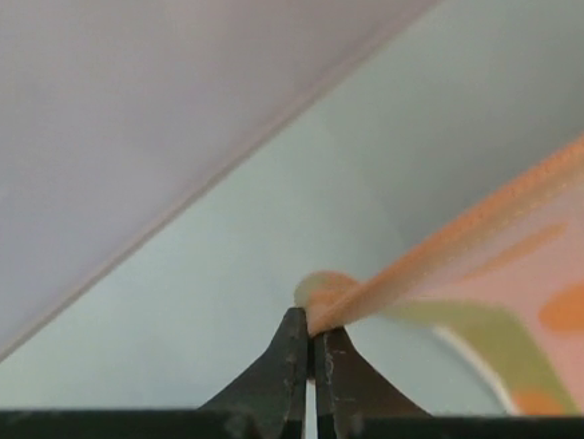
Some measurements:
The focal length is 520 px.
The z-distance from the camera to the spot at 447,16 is 409 millimeters.
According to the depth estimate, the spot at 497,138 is 368 millimeters from the camera.
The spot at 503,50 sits 381 millimeters from the camera.
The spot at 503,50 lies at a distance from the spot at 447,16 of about 55 millimeters.
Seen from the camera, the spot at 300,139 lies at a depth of 444 millimeters.
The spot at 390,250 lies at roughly 385 millimeters from the camera.
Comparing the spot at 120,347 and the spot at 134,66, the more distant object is the spot at 120,347.
